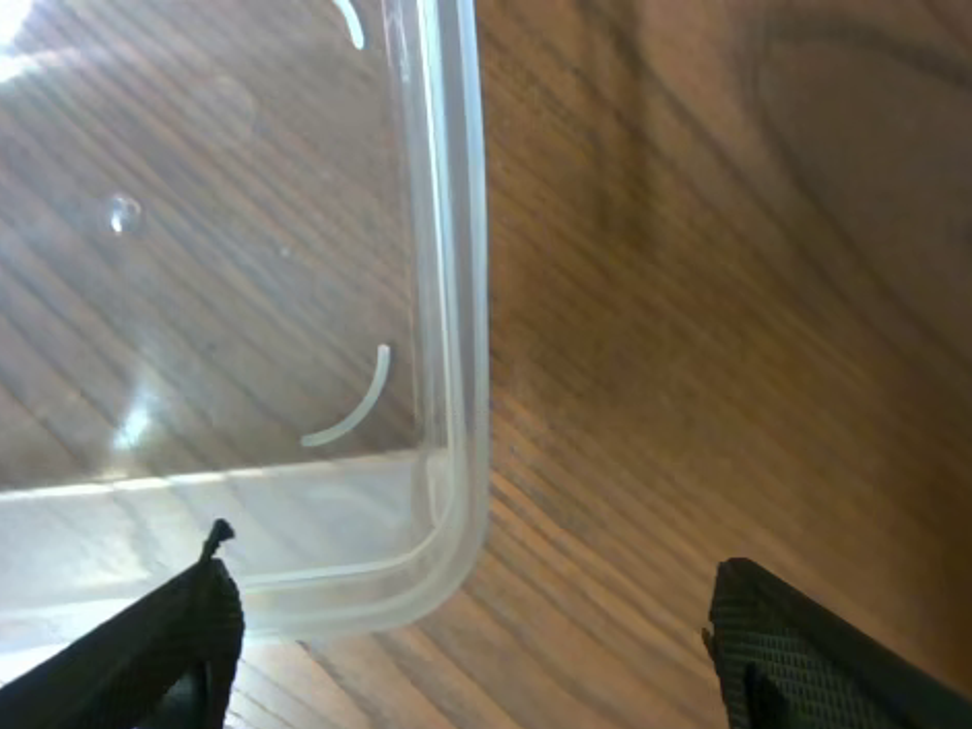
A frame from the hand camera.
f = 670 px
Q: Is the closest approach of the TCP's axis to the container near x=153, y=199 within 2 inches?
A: no
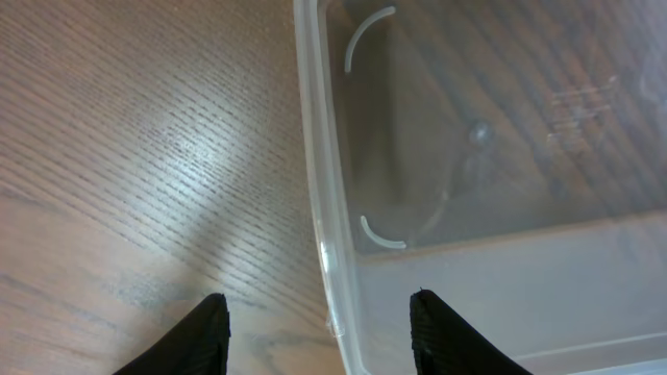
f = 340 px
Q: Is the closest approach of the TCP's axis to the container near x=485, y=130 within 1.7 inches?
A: no
